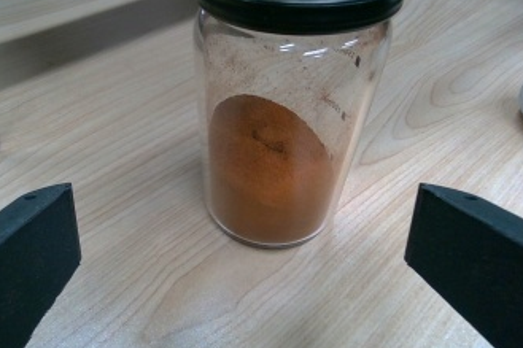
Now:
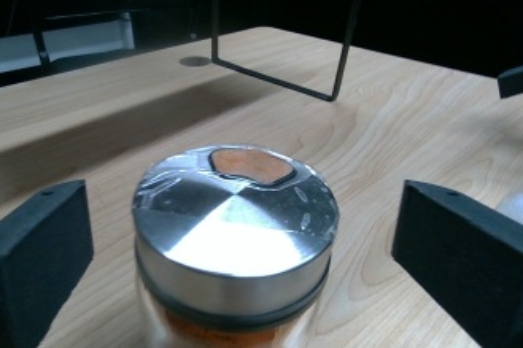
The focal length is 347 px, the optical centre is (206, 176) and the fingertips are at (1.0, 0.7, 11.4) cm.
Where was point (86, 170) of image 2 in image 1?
[114, 47]
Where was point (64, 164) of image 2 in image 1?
[90, 43]
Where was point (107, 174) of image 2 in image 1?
[136, 49]
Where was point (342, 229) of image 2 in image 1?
[383, 86]
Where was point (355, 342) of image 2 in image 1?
[400, 170]
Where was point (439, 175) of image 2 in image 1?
[489, 39]
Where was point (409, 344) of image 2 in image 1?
[456, 170]
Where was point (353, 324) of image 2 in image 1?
[398, 157]
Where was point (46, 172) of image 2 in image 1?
[74, 50]
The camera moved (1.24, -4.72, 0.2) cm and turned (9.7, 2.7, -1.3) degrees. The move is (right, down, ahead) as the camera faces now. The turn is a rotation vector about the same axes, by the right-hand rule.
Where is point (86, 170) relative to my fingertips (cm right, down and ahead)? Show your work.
In image 1: (114, 47)
Lens distortion: small
With the camera's turn undone = (114, 47) rotated by (-9.7, -2.7, 1.3) degrees = (103, 107)
Disparity in y = 107 - 170 = -63 px
Pixels from centre = 107 - 176 = -69 px
Depth = (focal length * move down - pixels from centre * move ahead) / disparity = (347 * (-4.72) - (-69) * 0.2) / (-63) = (-1637.84 - (-13.8)) / (-63) = -1624.04 / (-63) = 25.8 cm
Right of the camera = (x - centre x) * depth / focal length = (86 - 206) * 25.8 / 347 = -8.9 cm
Down from the camera = (y - centre y) * depth / focal length = (170 - 176) * 25.8 / 347 = -0.4 cm
From the fingertips = (right, down, depth) - fingertips = (-8.9, -0.4, 25.8) - (1.0, 0.7, 11.4) = (-9.9, -1.1, 14.4) cm
Would closing now pinch that exact spot? no
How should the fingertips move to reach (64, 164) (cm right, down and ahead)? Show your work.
In image 1: (90, 43)
Lens distortion: small
With the camera's turn undone = (90, 43) rotated by (-9.7, -2.7, 1.3) degrees = (80, 103)
Disparity in y = 103 - 164 = -61 px
Pixels from centre = 103 - 176 = -73 px
Depth = (focal length * move down - pixels from centre * move ahead) / disparity = (347 * (-4.72) - (-73) * 0.2) / (-61) = (-1637.84 - (-14.6)) / (-61) = -1623.24 / (-61) = 26.6 cm
Right of the camera = (x - centre x) * depth / focal length = (64 - 206) * 26.6 / 347 = -10.9 cm
Down from the camera = (y - centre y) * depth / focal length = (164 - 176) * 26.6 / 347 = -0.9 cm
From the fingertips = (right, down, depth) - fingertips = (-10.9, -0.9, 26.6) - (1.0, 0.7, 11.4) = (-11.9, -1.6, 15.2) cm
Would closing now pinch that exact spot? no
